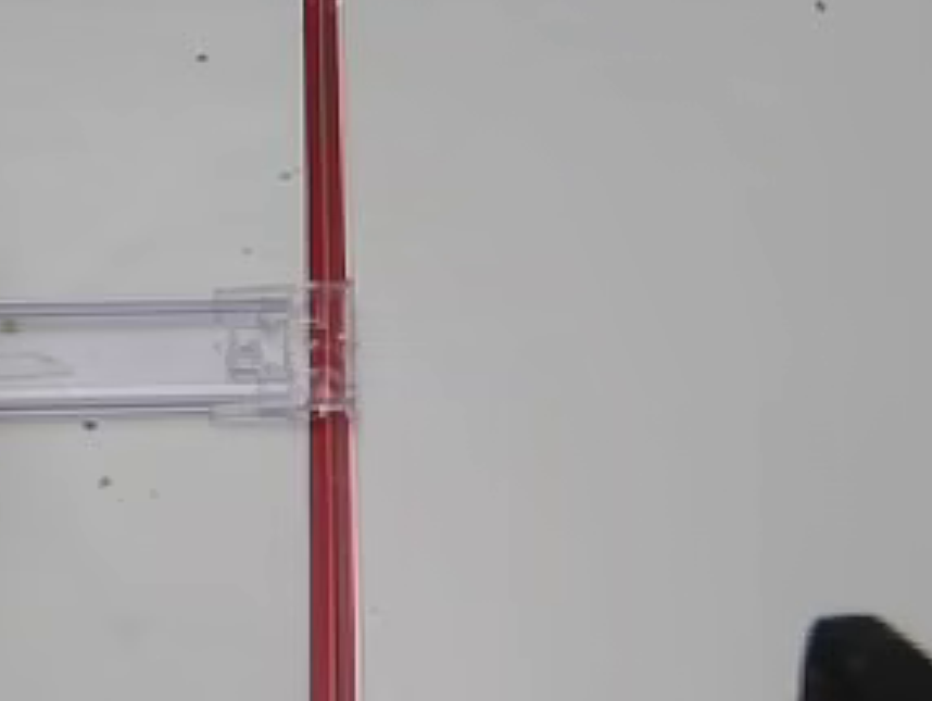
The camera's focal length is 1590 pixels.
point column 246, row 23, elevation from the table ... 0.0 cm
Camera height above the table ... 34.0 cm
